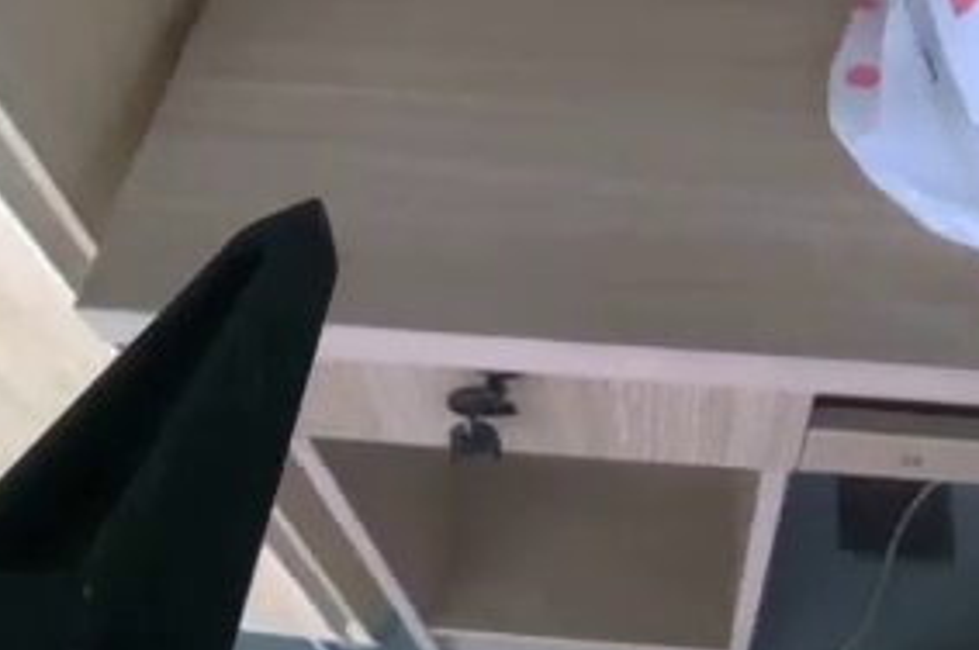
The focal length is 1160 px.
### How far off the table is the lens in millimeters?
392 millimetres

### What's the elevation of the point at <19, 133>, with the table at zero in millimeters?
37 millimetres

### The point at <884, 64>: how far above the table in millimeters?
45 millimetres

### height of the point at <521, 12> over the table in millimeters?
0 millimetres

